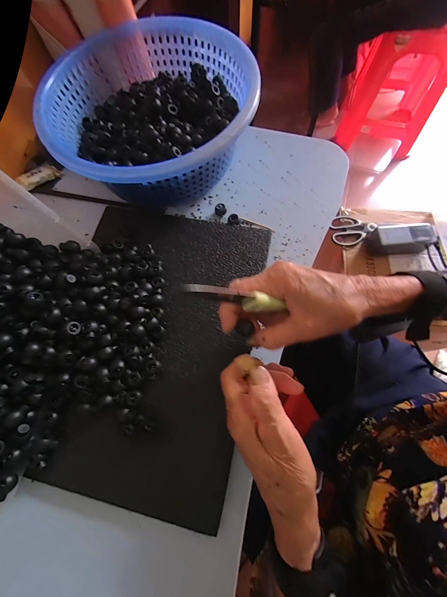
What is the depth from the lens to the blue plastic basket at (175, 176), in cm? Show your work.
Edge pixels: (32, 106), (258, 106)
Real size across the line of sight ~ 31.2 cm
Size in the image = 258 - 32 = 226 px
Focal length ~ 240 px
Distance = focal length * real size / size in the image = 240 * 31.2 / 226 = 33.1 cm
